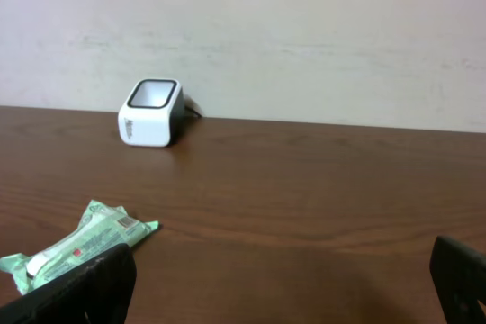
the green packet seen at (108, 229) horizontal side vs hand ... left
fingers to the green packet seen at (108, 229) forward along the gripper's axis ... 165 mm
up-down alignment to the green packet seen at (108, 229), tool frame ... down 113 mm
